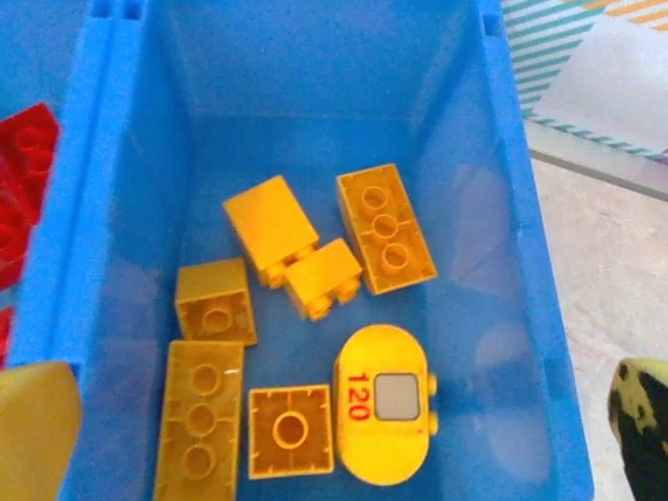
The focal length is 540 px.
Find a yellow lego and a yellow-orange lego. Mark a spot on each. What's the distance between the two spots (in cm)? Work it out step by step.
Yellow lego: at (197, 461), depth ≈ 21.5 cm
Yellow-orange lego: at (289, 418), depth ≈ 21.6 cm
Gap across the image ≈ 4.1 cm
Depth gap = 21.6 − 21.5 = 0.1 cm
Straight-line distance = √(gap across the image² + depth gap²) = √(4.1² + 0.1²) = 4.1 cm
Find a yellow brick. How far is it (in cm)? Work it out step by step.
Pixel: (212, 297)
Edge pixels: (206, 263), (219, 340)
Apparent size = √((219 − 206)² + (340 − 263)²) = 78 px
True size ≈ 3.6 cm
Distance = focal length × true size / apparent size = 540 × 3.6 / 78 = 24.9 cm
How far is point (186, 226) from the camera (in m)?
0.277
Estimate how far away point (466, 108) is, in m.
0.229
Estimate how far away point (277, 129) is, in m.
0.304
